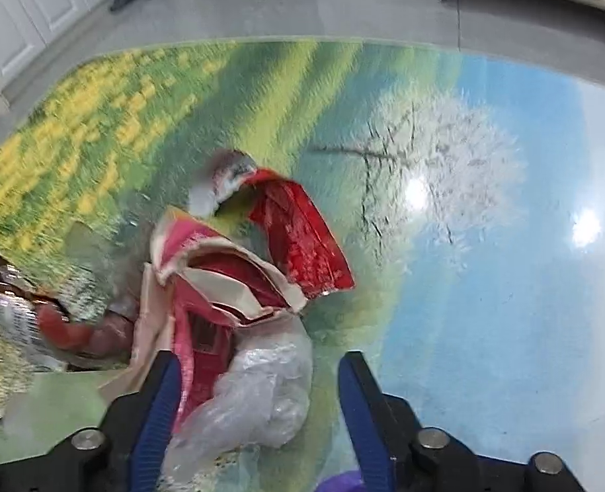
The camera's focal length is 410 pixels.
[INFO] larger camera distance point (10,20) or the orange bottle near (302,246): no orange bottle in this image
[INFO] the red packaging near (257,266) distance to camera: 14.8 centimeters
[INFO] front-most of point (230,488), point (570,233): point (230,488)
